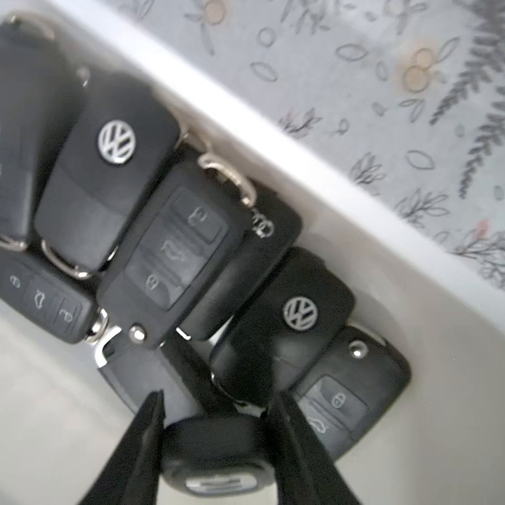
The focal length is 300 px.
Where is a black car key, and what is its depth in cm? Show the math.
Position in the image: (277, 334)
Edges: (228, 394), (330, 272)
Apparent size = sqrt((330 - 228)^2 + (394 - 272)^2) = 159 px
Physical size ≈ 6.6 cm
Distance = focal length * physical size / apparent size = 300 * 6.6 / 159 = 12.5 cm
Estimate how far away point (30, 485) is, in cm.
13.5
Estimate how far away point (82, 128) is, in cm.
9.9
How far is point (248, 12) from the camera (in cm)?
11.5
